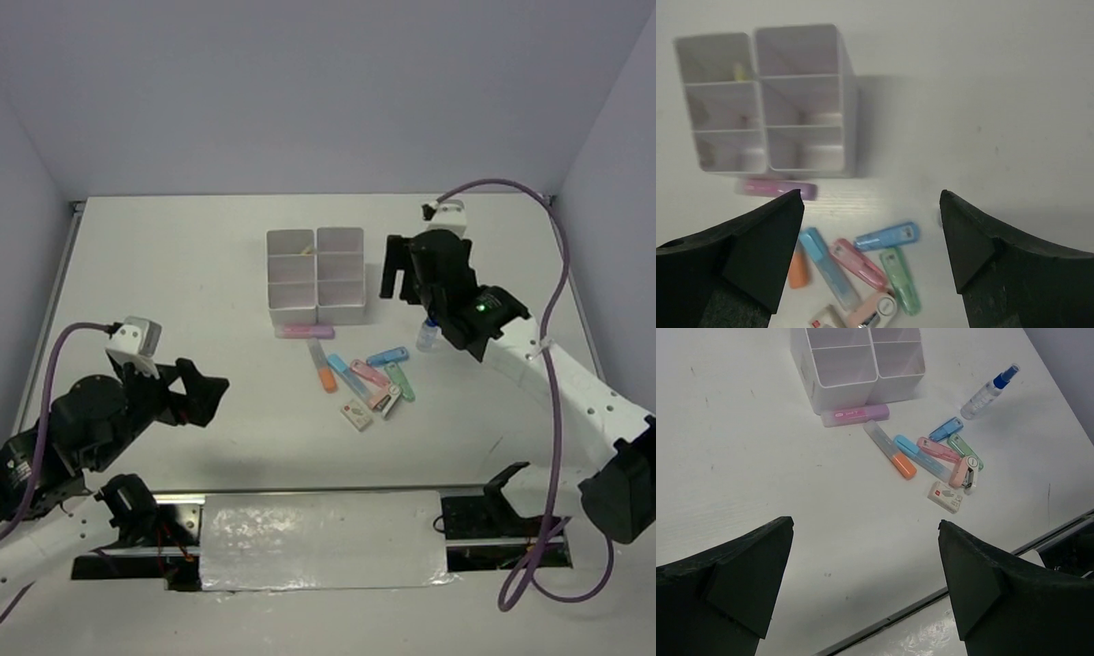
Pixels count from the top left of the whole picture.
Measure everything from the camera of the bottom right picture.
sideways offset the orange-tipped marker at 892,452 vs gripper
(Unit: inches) Around 1.3 in right.
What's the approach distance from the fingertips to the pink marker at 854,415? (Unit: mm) 297 mm along the approach axis.
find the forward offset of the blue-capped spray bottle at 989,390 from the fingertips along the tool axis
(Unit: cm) 36.1 cm in the pointing direction.
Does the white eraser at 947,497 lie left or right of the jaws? Right.
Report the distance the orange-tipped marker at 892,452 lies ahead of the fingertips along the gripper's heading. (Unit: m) 0.251 m.
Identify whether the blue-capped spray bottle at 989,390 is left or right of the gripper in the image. My answer: right.
